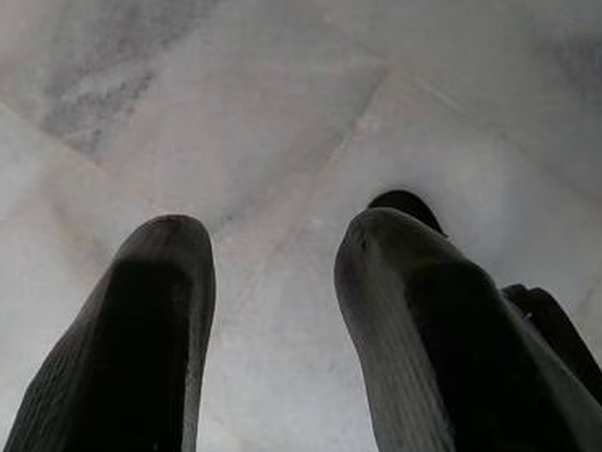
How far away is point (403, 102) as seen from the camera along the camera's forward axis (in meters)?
0.66

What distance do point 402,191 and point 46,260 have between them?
0.39m

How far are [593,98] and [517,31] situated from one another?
0.10 m

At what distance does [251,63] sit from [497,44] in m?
0.24

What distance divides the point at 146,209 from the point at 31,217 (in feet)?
0.45

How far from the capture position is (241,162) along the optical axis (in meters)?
0.68

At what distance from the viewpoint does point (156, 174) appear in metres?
0.69

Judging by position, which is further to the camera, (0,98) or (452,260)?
(0,98)

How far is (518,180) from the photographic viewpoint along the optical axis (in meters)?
0.66

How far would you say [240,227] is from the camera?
68.4 cm

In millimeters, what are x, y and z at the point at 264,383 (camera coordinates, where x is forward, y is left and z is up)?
(688, 39, -161)

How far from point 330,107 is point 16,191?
1.181 ft

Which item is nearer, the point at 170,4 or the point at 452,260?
the point at 452,260

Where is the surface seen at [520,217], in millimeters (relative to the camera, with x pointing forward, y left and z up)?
(661, -209, 9)

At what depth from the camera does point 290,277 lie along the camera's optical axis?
2.234 ft

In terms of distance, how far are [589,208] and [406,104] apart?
19.7 centimetres

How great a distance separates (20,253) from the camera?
71.5 cm

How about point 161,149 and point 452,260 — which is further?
point 161,149

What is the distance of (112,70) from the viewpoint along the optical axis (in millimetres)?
691

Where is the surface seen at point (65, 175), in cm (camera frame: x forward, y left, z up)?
(70.3, 26.0, 5.5)

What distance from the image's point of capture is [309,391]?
68.4 centimetres
